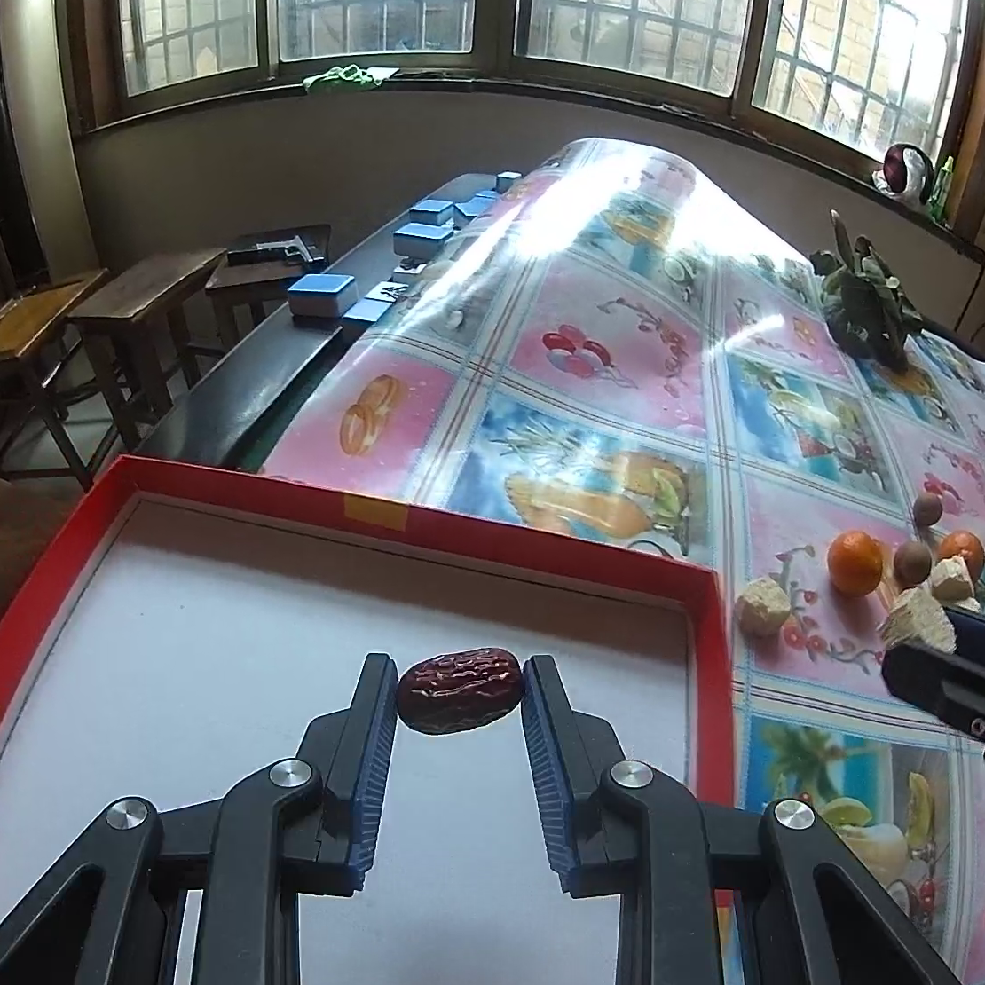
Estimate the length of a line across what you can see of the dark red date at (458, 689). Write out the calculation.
True size ≈ 1.7 cm
Endpoints: (452, 653), (466, 730)
Apparent size = √((466 - 452)² + (730 - 653)²) = 78 px
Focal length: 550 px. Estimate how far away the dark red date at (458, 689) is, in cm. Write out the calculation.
Distance = focal length · true size / apparent size = 550 · 1.7 / 78 = 12.0 cm
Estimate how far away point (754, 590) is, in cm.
21.4
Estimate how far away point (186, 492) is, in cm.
22.2
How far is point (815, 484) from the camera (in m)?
0.28
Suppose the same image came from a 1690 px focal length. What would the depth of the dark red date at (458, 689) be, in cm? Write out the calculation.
Distance = focal length · true size / apparent size = 1690 · 1.7 / 78 = 36.8 cm
